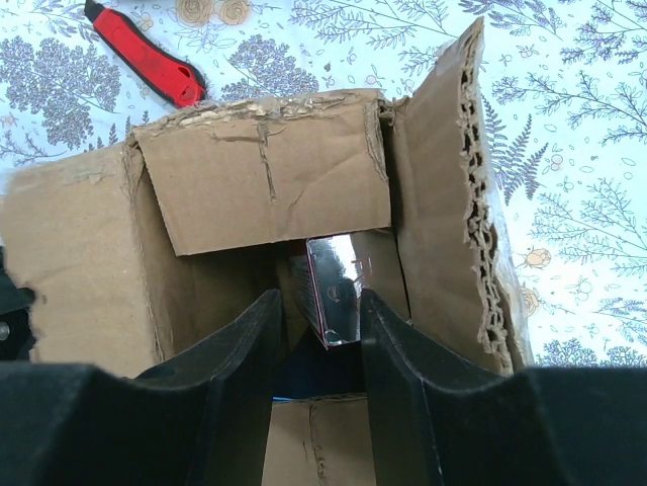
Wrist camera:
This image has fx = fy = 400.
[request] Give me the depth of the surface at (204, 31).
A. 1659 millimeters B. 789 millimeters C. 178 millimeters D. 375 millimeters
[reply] D.
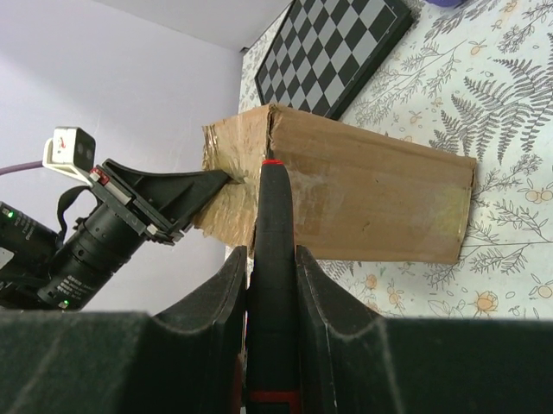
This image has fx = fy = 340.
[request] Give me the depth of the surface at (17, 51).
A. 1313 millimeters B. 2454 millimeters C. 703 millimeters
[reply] C.
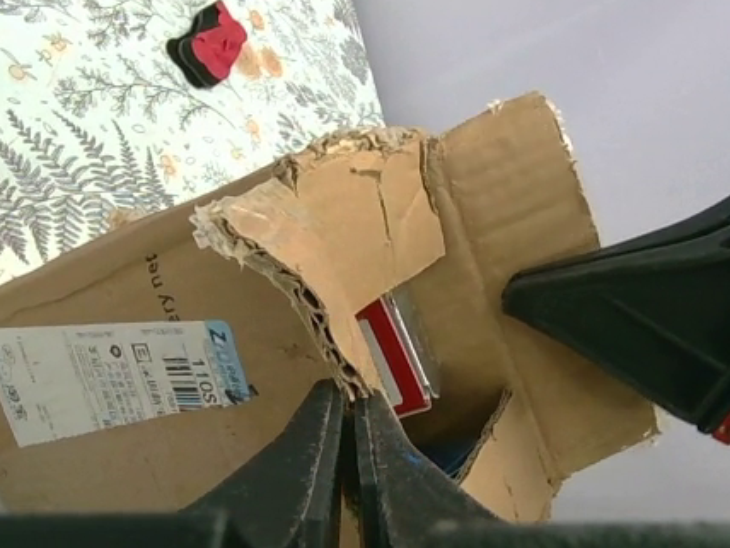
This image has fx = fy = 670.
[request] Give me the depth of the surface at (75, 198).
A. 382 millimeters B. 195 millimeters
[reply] A.
